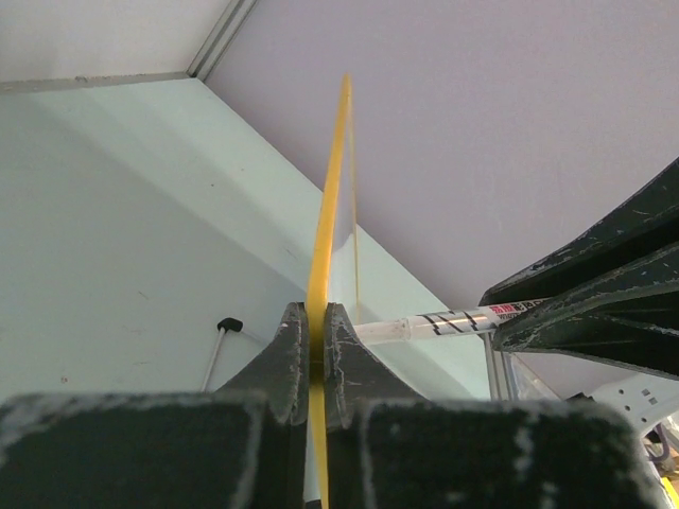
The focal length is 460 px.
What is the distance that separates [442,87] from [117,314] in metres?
0.618

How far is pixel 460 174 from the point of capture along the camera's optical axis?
31.60 inches

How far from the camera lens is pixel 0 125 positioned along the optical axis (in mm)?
406

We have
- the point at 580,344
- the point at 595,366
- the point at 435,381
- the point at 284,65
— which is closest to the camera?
the point at 580,344

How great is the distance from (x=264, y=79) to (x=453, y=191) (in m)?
0.387

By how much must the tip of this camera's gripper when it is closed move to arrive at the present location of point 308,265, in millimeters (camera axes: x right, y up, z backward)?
(-36, 4, -458)

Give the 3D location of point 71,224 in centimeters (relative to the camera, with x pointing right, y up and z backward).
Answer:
(-23.1, 2.6, -38.5)

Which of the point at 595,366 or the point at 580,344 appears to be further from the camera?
the point at 595,366

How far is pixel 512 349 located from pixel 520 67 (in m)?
0.670

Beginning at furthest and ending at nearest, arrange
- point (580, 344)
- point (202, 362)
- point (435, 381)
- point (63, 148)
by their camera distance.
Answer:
point (435, 381) > point (63, 148) > point (202, 362) > point (580, 344)

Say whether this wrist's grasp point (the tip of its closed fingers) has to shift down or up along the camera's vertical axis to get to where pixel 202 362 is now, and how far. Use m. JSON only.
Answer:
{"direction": "down", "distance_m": 0.071}

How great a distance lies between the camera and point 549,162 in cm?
77.1

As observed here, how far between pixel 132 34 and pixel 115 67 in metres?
0.052

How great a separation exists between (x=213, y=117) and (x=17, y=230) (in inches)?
17.17

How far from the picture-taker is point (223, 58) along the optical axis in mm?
797

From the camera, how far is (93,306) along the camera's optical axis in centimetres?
34.5

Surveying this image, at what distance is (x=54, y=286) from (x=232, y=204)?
27.8 centimetres

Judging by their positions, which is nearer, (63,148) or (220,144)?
(63,148)

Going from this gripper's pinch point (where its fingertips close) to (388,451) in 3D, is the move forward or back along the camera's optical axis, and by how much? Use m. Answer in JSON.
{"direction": "back", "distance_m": 0.117}

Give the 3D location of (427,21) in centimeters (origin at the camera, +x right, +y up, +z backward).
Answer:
(13.7, 36.7, -72.1)

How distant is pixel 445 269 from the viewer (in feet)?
2.866

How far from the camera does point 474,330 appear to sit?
0.602 feet

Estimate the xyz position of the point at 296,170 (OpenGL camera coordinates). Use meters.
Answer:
(-0.078, 0.151, -0.817)

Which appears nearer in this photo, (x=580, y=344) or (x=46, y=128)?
(x=580, y=344)

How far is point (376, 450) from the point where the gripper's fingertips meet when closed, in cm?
11.6

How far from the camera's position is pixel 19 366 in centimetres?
28.0

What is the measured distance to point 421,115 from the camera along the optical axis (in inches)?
30.53
